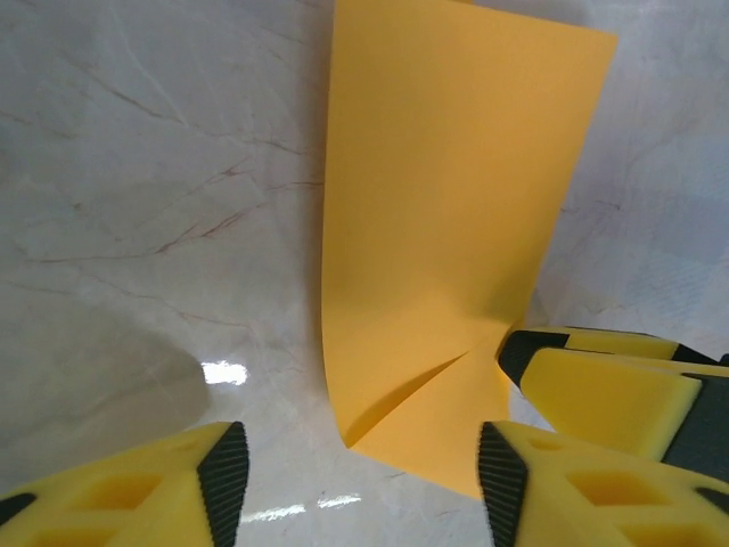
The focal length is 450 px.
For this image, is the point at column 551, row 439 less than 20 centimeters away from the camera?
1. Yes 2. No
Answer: 1. Yes
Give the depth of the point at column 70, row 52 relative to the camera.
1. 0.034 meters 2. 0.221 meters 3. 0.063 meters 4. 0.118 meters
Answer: 3. 0.063 meters
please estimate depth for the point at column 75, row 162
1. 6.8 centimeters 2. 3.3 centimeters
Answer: 1. 6.8 centimeters
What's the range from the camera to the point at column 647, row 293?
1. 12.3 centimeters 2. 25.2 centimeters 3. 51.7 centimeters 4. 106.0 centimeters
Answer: 2. 25.2 centimeters
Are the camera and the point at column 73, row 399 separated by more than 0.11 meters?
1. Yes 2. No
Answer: 2. No
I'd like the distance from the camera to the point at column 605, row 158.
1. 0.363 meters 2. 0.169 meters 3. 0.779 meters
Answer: 2. 0.169 meters
